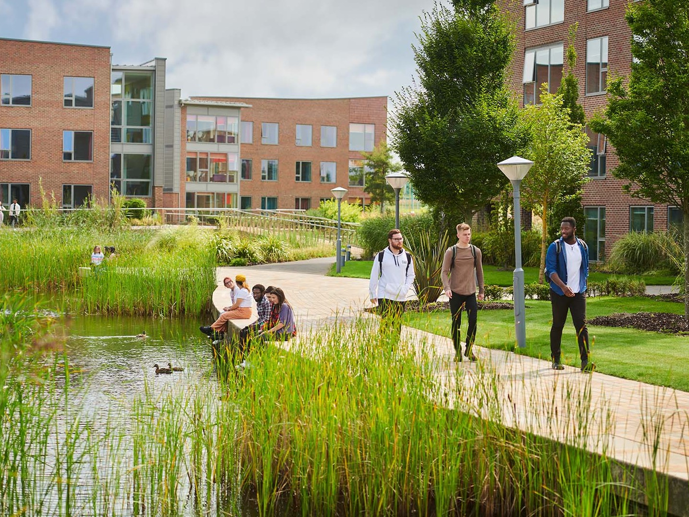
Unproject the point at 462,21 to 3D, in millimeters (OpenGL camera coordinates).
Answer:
(3224, 6481, -22809)

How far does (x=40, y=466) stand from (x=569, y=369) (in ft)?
19.2

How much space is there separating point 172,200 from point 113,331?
3899cm

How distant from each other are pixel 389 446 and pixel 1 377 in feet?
7.93

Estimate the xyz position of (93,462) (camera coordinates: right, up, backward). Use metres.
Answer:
(-1.66, -1.35, -5.52)

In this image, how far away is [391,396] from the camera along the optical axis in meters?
5.71

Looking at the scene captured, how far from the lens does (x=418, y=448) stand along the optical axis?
5437 millimetres

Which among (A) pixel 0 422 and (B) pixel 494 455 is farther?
(B) pixel 494 455

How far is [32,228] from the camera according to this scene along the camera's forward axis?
2426 cm

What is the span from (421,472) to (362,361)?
45.7 inches

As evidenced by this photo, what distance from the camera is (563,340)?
39.3 ft

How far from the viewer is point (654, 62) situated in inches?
538

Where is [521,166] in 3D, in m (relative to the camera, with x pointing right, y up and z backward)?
(2.51, 1.31, -11.83)

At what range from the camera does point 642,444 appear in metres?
5.81

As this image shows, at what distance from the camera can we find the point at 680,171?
13.4m

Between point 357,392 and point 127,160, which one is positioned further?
point 127,160

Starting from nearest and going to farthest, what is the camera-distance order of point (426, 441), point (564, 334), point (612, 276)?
point (426, 441) < point (564, 334) < point (612, 276)

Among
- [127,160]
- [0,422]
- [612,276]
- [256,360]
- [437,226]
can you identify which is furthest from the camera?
[127,160]

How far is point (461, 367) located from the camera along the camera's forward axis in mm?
6394

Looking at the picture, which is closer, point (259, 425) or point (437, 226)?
point (259, 425)

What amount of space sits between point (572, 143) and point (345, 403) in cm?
1901

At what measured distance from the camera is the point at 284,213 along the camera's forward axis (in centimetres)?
5241

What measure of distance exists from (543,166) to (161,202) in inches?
1173
